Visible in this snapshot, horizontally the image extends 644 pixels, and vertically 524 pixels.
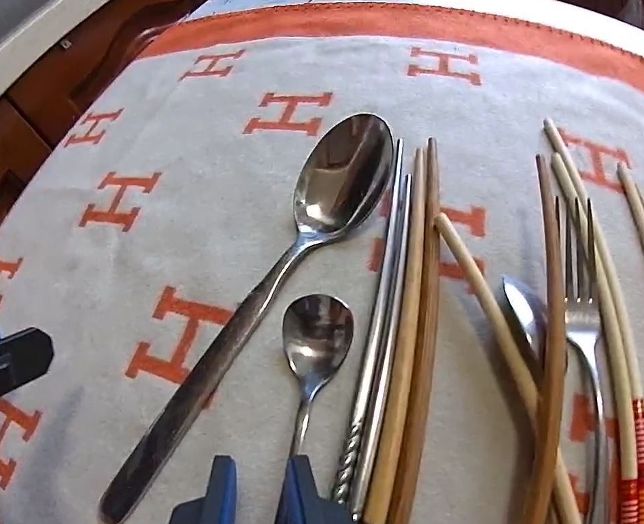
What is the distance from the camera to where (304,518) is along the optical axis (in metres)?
0.082

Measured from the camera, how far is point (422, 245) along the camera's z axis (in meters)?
0.165

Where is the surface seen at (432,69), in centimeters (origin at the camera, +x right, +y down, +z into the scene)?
(7.4, -12.8, 24.5)

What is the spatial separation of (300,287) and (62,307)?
12.9 cm

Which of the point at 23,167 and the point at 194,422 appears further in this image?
the point at 23,167

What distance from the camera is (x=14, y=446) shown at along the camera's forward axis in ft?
0.476

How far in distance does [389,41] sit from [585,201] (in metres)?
0.184

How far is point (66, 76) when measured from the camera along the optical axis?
0.370 metres

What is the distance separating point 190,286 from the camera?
0.177 meters

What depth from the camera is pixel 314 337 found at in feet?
0.486

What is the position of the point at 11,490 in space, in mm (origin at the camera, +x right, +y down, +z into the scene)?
(-145, 100, 131)

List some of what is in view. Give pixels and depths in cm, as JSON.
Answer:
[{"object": "fork", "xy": [581, 314], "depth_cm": 13.8}, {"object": "large spoon", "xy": [342, 177], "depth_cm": 17.2}, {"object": "small spoon", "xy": [318, 334], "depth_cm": 14.8}]

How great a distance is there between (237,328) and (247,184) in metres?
0.083

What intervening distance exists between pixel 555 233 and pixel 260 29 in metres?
0.303

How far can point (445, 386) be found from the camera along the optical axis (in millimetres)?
134

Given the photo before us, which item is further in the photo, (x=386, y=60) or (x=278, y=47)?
(x=278, y=47)

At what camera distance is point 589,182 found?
6.93 inches
